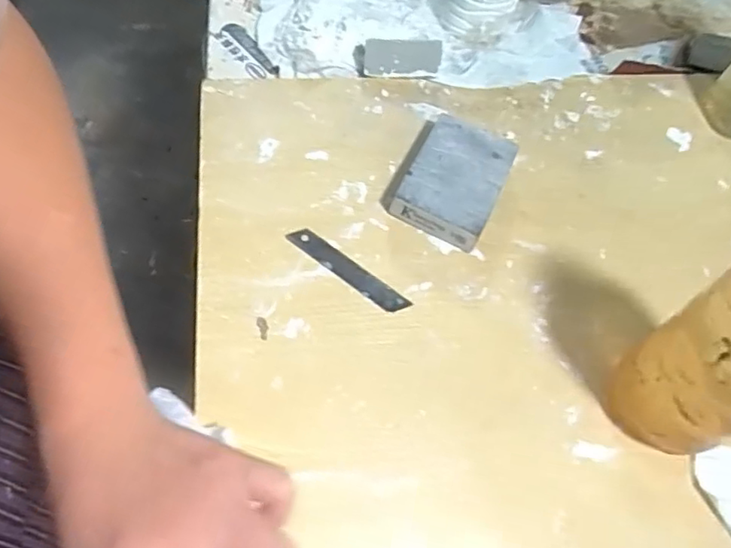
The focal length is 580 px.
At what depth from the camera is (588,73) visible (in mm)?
564

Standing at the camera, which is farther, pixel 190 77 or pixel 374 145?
pixel 190 77

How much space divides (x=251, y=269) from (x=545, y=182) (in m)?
0.255

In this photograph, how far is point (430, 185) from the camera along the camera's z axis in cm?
44.0

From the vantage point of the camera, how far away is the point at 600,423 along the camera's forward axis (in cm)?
39.8

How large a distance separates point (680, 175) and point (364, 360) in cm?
32.7

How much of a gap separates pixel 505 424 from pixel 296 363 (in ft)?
0.459

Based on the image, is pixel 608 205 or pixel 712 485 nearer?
pixel 712 485

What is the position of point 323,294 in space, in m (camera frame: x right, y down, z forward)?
(-0.031, 0.014, 0.410)

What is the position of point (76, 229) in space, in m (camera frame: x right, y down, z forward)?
(-0.152, -0.023, 0.289)

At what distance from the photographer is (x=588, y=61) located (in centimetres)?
58.0

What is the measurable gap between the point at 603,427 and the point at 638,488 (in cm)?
3.8

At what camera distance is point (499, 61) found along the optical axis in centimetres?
55.1

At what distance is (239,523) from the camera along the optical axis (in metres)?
0.263

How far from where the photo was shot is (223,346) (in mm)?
381

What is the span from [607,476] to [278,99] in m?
0.371

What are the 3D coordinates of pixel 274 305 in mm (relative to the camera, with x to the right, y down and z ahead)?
(-64, 22, 399)

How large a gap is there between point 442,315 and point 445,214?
75 mm

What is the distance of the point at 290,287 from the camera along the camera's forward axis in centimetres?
40.7

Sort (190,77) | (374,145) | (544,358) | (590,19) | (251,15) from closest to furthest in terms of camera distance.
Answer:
(544,358) → (374,145) → (251,15) → (590,19) → (190,77)

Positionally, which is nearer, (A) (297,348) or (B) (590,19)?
(A) (297,348)

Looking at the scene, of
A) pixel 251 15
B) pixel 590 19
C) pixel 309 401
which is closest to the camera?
pixel 309 401

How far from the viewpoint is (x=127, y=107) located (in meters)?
1.726
